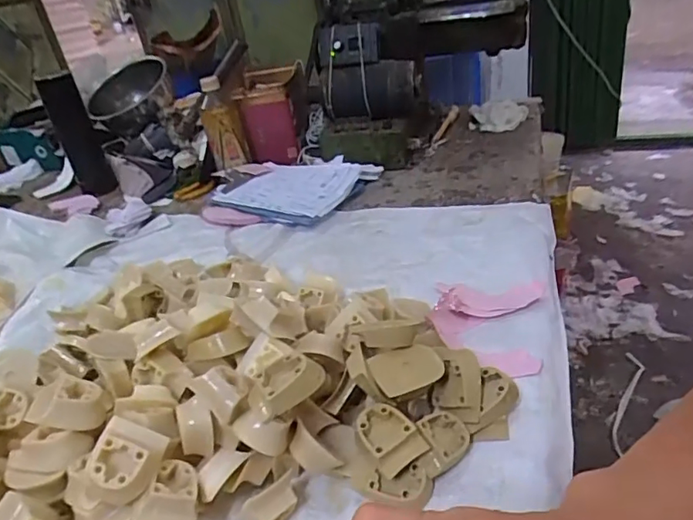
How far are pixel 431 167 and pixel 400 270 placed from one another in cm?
30.6

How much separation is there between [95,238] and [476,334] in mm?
595

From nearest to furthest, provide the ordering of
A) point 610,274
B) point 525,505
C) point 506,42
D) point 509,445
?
1. point 525,505
2. point 509,445
3. point 506,42
4. point 610,274

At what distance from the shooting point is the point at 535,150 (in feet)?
2.903

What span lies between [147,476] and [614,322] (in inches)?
57.16

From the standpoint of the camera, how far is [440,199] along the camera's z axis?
31.15 inches

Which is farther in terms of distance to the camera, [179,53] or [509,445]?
[179,53]

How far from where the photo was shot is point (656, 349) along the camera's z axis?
140.2 centimetres

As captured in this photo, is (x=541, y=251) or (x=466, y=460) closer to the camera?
(x=466, y=460)

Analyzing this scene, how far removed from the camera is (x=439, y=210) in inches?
29.76

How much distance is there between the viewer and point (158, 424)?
380 millimetres

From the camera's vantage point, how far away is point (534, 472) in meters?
0.388

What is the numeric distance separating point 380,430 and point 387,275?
10.61 inches

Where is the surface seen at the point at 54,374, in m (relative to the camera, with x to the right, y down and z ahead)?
(-0.244, 0.096, 0.450)

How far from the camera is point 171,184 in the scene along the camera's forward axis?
3.325 feet

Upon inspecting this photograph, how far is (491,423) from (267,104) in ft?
2.238

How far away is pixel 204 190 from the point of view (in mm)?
924

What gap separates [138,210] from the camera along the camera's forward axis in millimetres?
887

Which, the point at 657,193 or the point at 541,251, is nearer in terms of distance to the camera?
the point at 541,251

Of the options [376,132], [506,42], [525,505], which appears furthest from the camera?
[506,42]

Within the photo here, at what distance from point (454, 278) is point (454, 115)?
1.702 ft

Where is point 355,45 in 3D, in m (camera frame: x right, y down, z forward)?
(0.014, -0.332, 0.832)

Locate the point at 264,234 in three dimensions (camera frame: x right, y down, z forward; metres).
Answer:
(-0.116, -0.036, 0.757)
